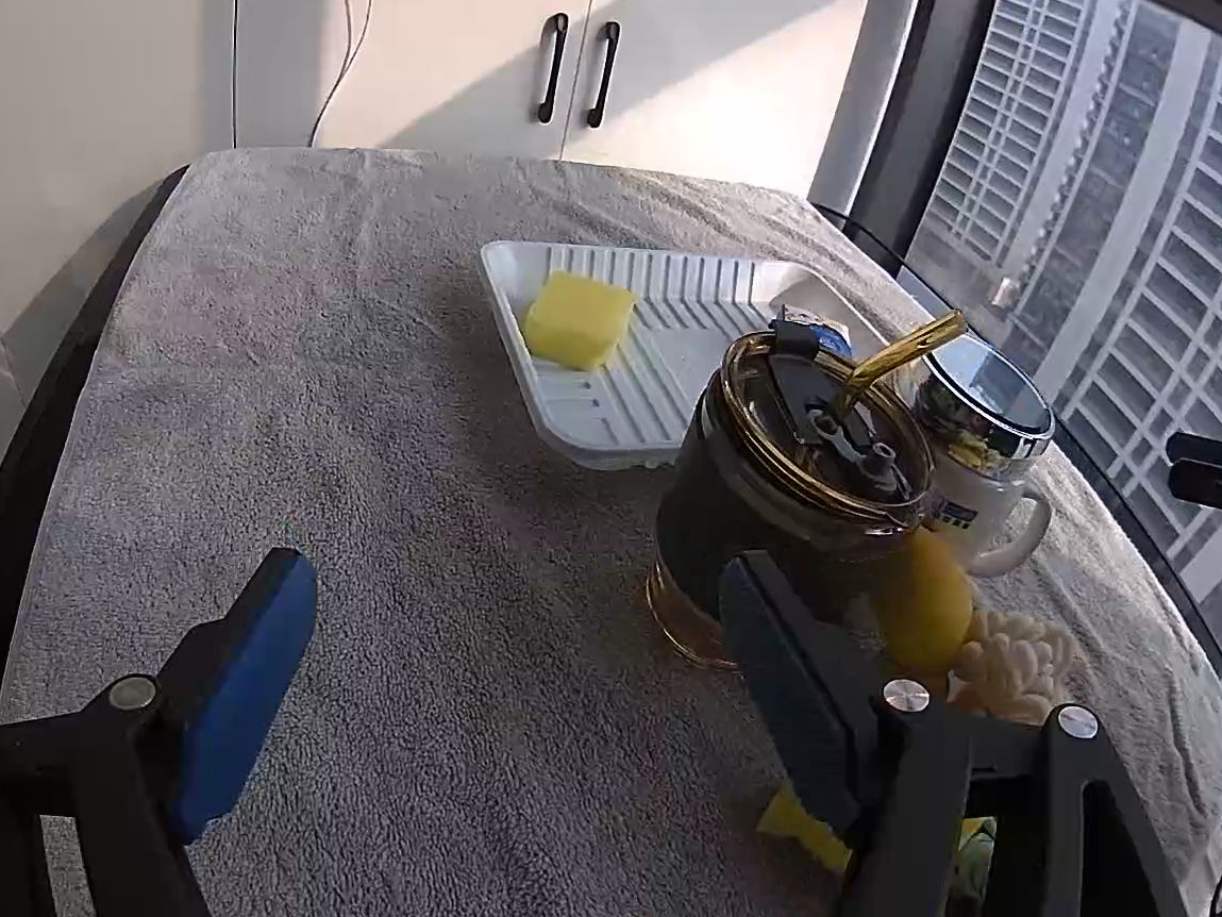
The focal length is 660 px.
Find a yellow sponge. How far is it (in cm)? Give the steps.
Position in the image: (581, 320)
Opposite edges: (527, 308), (621, 335)
Span in pixels = √((621 - 527)² + (335 - 308)²) = 98 px
True span ≈ 5.6 cm
Distance from the camera = focal length · true span / span in pixels = 660 · 5.6 / 98 = 37.7 cm
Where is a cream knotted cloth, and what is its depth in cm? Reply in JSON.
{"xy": [1013, 662], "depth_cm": 16.8}
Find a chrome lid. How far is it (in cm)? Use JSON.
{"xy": [982, 443], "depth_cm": 20.0}
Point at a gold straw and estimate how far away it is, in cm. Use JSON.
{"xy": [905, 354], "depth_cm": 17.8}
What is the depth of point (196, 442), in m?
0.29
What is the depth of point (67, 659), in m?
0.19
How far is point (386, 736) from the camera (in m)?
0.20
